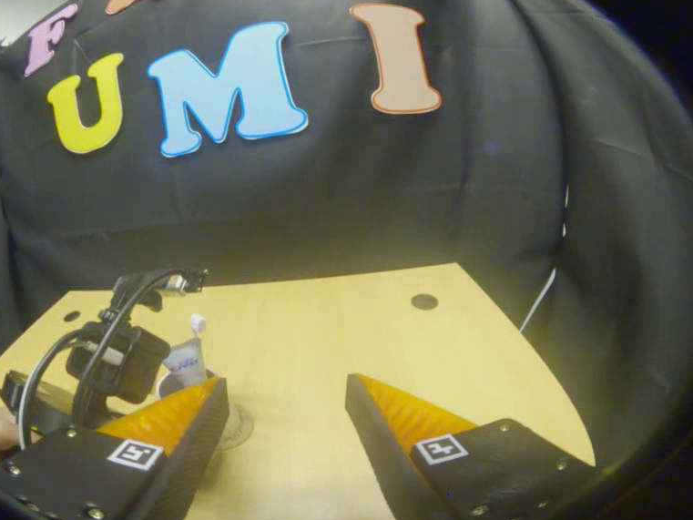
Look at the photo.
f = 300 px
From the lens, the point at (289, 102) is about 50 cm away.
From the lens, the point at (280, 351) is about 46 cm away.
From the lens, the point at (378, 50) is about 44 cm away.
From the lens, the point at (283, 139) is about 54 cm away.
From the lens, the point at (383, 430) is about 10 cm away.
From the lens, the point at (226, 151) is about 54 cm away.
